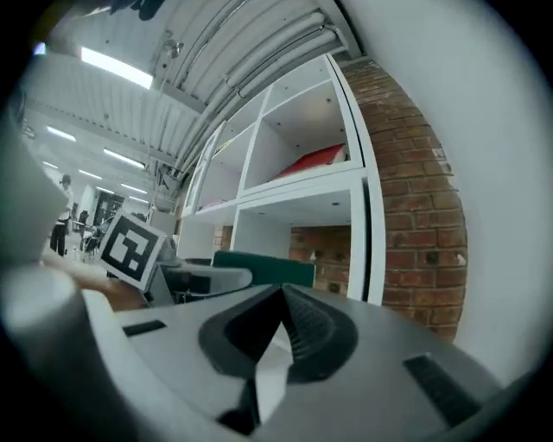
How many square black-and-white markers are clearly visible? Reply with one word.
One
Which one is deeper in the image, the spot at pixel x=165, y=186 or the spot at x=264, y=268?
Probably the spot at pixel x=165, y=186.
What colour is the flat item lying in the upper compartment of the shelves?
The flat item is red.
Distance between the spot at x=264, y=268 and the spot at pixel x=165, y=186 please
Around 168.4 in.
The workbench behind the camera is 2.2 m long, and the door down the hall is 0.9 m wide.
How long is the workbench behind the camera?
The workbench behind the camera is 2.2 m long.
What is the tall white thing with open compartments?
A shelving unit
